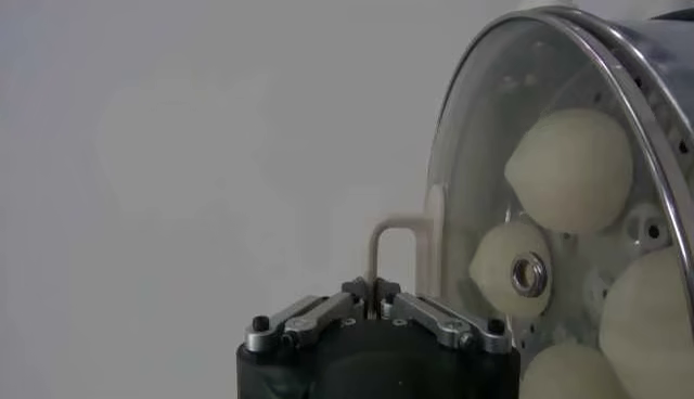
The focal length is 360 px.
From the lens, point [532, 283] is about 26.9 cm away.
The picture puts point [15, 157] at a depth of 53.5 cm.
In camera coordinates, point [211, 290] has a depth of 50.1 cm.
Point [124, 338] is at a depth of 50.6 cm.
